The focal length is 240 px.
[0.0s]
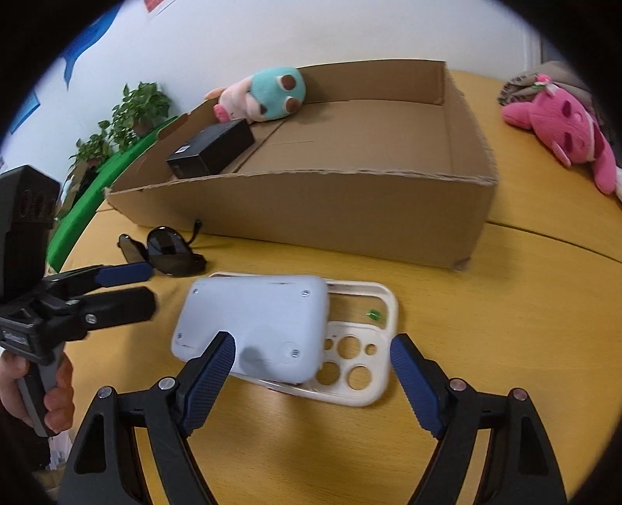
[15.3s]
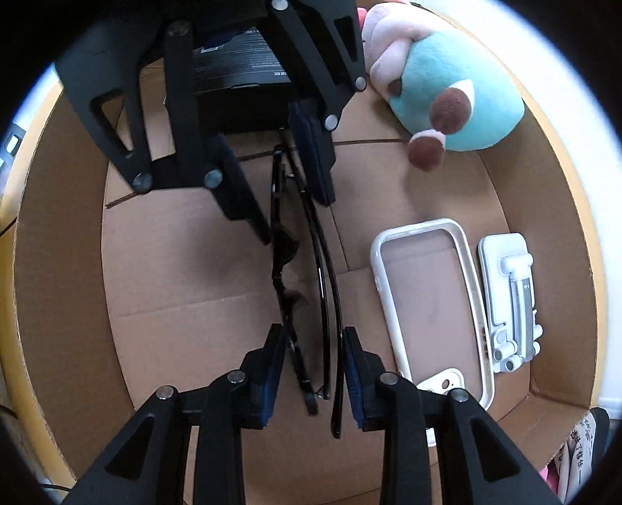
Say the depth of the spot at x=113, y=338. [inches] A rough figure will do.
Maybe 5in.
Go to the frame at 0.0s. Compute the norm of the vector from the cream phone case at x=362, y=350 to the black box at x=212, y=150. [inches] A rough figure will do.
11in or so.
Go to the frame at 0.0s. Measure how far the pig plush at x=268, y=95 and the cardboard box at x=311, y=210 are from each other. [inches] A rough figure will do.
Around 12in, point to point.
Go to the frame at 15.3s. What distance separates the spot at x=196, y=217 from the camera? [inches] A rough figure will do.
The spot at x=196, y=217 sits about 5in away.
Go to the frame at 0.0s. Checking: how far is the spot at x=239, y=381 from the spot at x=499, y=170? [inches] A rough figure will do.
About 12in.
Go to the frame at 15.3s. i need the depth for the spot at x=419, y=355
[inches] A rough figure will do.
Roughly 6in.
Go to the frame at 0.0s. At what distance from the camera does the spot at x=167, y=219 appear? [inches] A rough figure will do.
Roughly 9in from the viewpoint.
